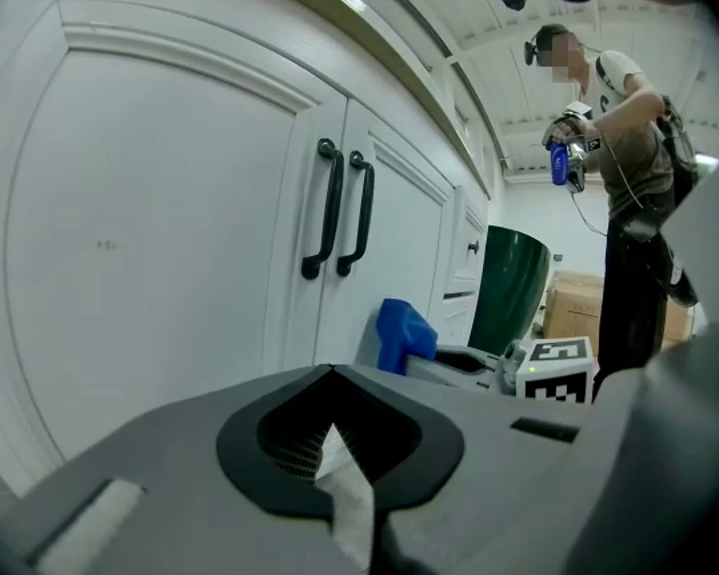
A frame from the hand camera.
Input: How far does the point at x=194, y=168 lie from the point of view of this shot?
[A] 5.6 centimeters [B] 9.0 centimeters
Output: [B]
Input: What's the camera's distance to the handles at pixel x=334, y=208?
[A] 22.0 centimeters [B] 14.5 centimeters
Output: [B]
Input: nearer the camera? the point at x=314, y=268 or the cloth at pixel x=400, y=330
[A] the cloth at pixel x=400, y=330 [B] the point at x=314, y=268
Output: [B]
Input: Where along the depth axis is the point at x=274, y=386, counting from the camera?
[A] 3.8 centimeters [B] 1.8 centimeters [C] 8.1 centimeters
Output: [C]
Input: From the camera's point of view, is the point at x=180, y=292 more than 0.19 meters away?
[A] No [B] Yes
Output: [A]
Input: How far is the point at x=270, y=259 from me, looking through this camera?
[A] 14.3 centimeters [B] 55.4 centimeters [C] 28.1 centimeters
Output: [A]
